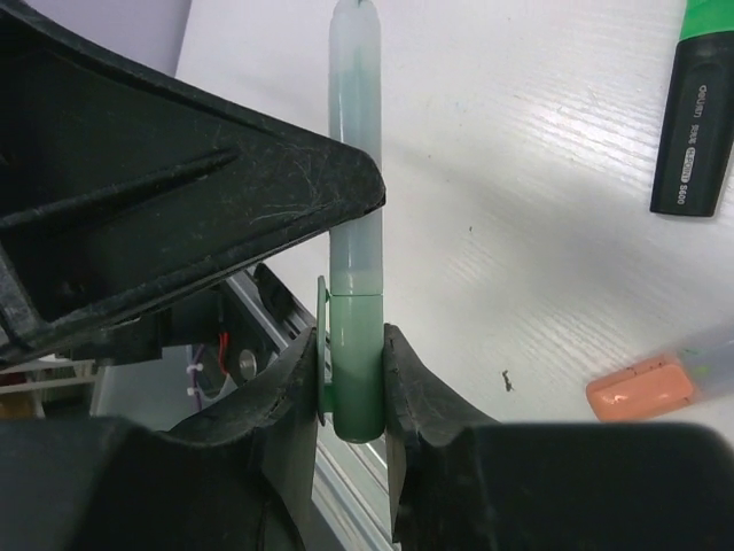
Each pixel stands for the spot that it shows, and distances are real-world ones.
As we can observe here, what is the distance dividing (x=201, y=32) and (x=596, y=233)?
0.51 meters

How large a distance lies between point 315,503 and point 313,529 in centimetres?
2.4

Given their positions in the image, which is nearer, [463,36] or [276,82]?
[463,36]

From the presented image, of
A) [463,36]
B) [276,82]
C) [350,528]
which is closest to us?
[463,36]

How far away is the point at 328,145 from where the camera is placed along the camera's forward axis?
0.359ft

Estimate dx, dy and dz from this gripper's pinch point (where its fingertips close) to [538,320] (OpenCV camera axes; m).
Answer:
(0.096, 0.003, 0.093)

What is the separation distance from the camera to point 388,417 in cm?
10.9

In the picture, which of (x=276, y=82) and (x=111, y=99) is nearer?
(x=111, y=99)

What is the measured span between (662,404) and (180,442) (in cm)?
20.8

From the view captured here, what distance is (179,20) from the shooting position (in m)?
0.57

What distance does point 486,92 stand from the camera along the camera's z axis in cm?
26.4

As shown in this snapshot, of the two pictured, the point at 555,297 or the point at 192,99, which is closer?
the point at 192,99

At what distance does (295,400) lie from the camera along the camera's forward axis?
93 millimetres

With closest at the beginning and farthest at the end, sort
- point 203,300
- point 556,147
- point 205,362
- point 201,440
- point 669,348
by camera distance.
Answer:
point 201,440
point 669,348
point 556,147
point 203,300
point 205,362

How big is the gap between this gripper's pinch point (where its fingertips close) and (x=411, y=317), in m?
0.16

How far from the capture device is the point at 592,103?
0.727 ft

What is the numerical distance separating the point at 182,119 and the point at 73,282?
0.04 m

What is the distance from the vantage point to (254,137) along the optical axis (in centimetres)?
10.6

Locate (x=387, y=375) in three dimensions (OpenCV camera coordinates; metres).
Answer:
(0.004, 0.023, 0.108)

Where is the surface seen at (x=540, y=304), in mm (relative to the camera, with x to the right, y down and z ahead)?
(91, 14, 241)

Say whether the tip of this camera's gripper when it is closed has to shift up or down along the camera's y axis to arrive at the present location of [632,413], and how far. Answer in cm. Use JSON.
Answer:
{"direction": "down", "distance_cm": 4.0}

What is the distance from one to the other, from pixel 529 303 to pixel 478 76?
0.450ft

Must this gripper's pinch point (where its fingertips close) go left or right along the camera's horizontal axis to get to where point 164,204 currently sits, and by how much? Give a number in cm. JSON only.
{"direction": "left", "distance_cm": 4.0}

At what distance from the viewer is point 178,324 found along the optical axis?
17.24 inches

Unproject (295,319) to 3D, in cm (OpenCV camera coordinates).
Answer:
(-6.5, 3.6, 40.0)

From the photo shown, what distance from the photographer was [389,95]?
1.043ft

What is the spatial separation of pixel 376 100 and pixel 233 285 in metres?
0.38
